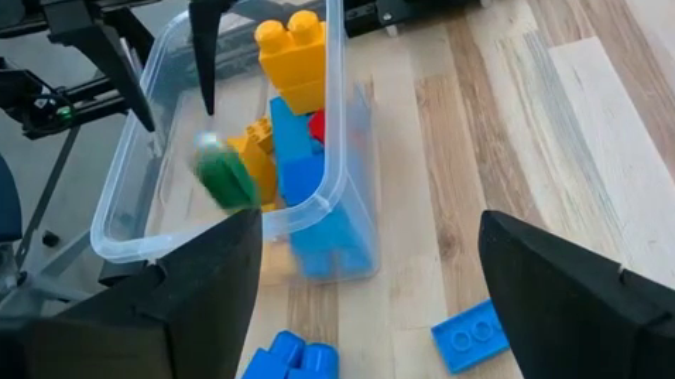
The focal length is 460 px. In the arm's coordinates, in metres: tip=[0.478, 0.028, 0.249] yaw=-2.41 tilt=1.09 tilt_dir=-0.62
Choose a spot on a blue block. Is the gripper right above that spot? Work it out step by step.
Blue block: at (468, 335)
Going straight down, the gripper lands: below the image
Offset right in the image ≈ -0.008 m
Offset up in the image ≈ 0.045 m
Image right, in the arm's axes = (cos(yaw), sin(yaw)) = (cos(-2.41), sin(-2.41)) = (-0.744, -0.668)
Image up, in the arm's axes = (-sin(yaw), cos(yaw)) = (0.668, -0.744)
Move = offset right × image right + offset up × image up = -0.008 × (-0.744, -0.668) + 0.045 × (0.668, -0.744) = (0.036, -0.028) m
Target = tip + move = (0.478, 0.028) + (0.036, -0.028) = (0.514, 0.000) m
Distance to move = √(0.036² + (-0.028)²) = 0.046 m
Lined up (within 0.02 m)? 0.046 ≥ 0.02, so no
